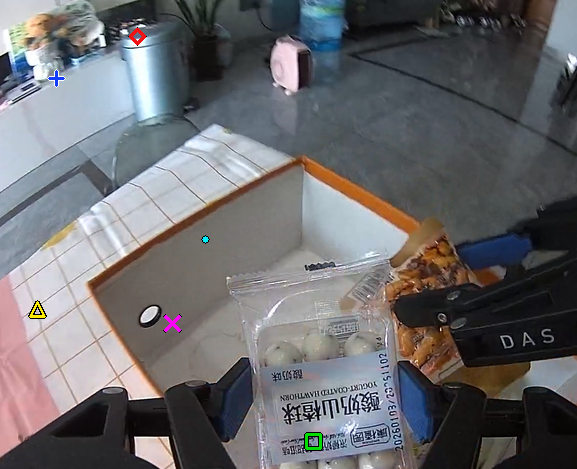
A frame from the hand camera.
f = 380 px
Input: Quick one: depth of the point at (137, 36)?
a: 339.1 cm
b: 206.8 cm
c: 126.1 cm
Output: c: 126.1 cm
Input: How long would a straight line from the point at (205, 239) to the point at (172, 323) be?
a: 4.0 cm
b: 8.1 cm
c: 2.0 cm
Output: b: 8.1 cm
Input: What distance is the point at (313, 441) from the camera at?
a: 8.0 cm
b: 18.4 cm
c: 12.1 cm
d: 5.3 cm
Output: c: 12.1 cm
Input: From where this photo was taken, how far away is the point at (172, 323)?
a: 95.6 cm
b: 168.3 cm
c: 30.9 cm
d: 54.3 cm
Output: c: 30.9 cm
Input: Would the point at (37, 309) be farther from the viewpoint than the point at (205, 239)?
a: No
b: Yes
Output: b: Yes
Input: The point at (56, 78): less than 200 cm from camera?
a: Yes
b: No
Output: a: Yes
